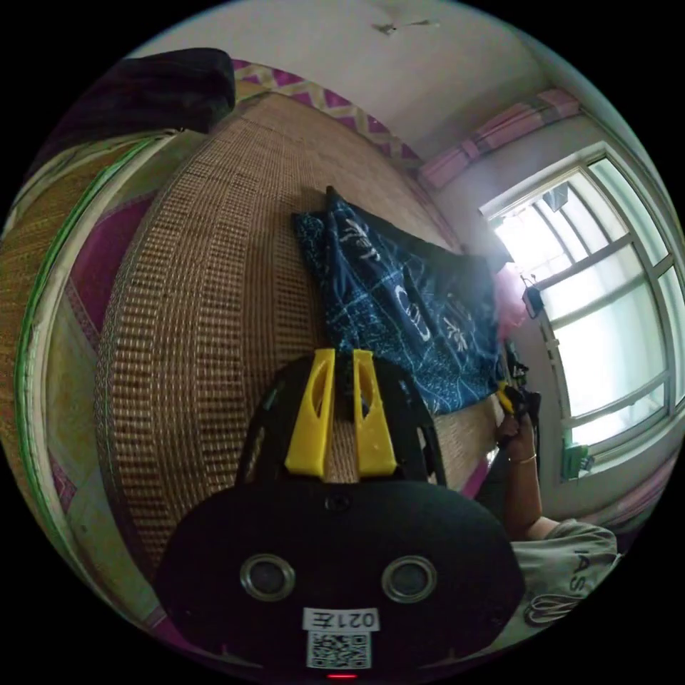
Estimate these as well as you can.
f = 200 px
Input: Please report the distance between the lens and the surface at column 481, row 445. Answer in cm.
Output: 46.9
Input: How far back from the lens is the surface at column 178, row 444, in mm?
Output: 117
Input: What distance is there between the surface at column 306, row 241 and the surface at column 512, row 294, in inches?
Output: 53.4
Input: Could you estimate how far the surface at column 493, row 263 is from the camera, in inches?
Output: 55.7
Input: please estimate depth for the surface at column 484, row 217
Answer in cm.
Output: 136.3
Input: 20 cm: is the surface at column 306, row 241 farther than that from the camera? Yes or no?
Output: yes
